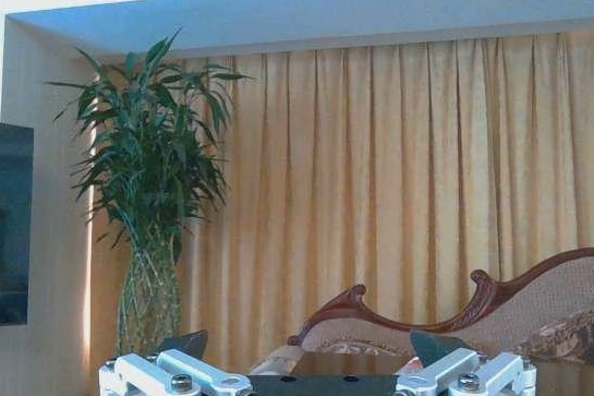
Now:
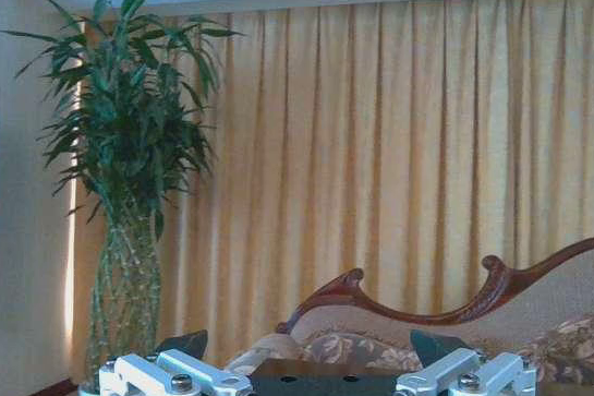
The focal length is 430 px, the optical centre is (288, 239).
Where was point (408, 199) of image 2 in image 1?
[401, 220]
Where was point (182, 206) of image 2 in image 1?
[195, 232]
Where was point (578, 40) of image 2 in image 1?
[546, 78]
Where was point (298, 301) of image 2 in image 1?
[304, 316]
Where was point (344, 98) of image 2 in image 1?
[341, 131]
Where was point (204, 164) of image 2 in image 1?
[217, 192]
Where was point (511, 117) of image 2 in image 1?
[491, 145]
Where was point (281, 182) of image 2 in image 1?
[286, 208]
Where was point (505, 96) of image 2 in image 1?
[484, 127]
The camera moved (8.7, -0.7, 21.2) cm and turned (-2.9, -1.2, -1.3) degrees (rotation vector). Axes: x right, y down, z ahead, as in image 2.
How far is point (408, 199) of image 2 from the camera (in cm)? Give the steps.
In image 1: (401, 220)
Lens distortion: small
Without the rotation = (401, 220) rotated by (2.9, 1.2, 1.3) degrees = (412, 201)
Shift in x = 412 − 408 = 4 px, too small to triangulate
Depth ≈ 233.1 cm
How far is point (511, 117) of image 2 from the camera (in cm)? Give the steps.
In image 1: (491, 145)
Lens distortion: small
Without the rotation = (491, 145) rotated by (2.9, 1.2, 1.3) degrees = (507, 126)
Shift in y = 126 − 117 = 9 px, too small to triangulate
Depth ≈ 222.5 cm
